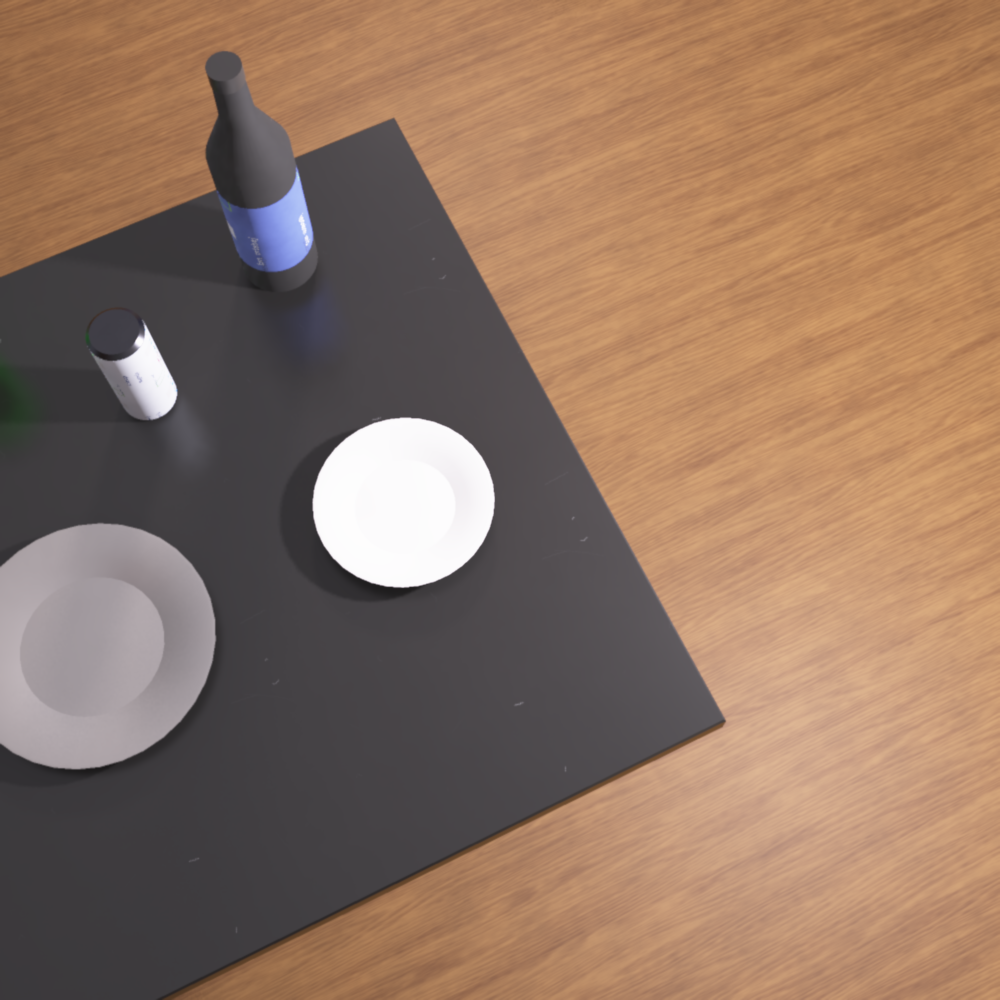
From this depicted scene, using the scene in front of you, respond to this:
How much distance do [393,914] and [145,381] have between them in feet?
2.874

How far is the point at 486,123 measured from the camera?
231.4cm

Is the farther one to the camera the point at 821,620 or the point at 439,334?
the point at 821,620

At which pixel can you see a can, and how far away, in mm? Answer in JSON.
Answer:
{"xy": [131, 363], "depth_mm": 1270}

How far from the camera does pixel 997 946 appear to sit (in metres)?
1.844

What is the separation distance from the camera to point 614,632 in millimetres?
1297

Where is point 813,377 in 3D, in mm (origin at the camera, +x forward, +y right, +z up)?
(2143, 469, 183)

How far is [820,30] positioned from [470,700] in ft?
5.122

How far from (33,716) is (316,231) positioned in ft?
1.803

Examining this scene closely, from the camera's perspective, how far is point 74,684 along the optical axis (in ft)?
4.199

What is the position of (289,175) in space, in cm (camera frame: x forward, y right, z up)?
(128.0, -18.8, 29.0)

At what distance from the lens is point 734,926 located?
1856mm

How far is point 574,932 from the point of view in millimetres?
1856

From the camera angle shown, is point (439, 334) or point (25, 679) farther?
point (439, 334)

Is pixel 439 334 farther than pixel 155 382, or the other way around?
pixel 439 334

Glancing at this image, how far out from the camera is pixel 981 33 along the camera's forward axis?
2.369 meters

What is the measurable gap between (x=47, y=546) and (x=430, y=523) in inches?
13.89

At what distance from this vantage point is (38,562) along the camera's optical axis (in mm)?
1313

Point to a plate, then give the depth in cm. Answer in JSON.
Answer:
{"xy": [403, 502], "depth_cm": 134.1}
